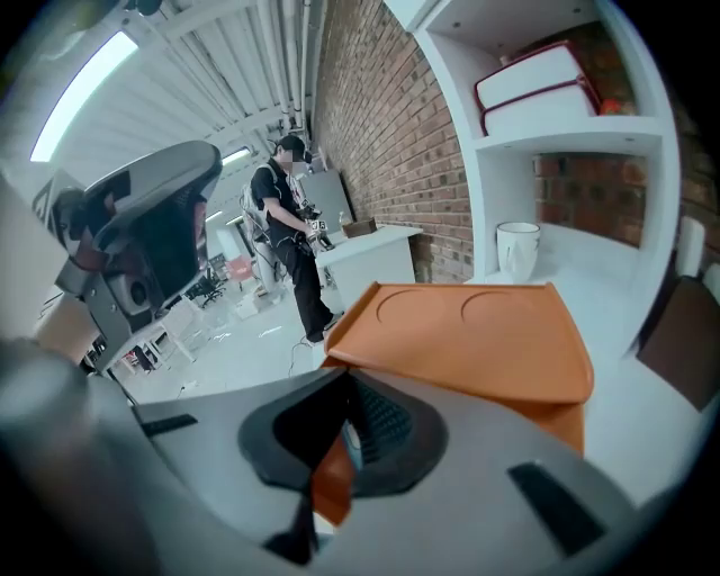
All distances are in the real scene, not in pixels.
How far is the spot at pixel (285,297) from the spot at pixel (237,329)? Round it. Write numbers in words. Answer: Ninety centimetres.
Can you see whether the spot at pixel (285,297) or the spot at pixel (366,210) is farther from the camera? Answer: The spot at pixel (285,297).
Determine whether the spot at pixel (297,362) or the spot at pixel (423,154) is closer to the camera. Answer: The spot at pixel (423,154).
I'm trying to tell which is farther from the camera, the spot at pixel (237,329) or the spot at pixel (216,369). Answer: The spot at pixel (237,329).
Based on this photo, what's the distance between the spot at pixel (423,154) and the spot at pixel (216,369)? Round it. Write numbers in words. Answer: Two hundred sixty-two centimetres.
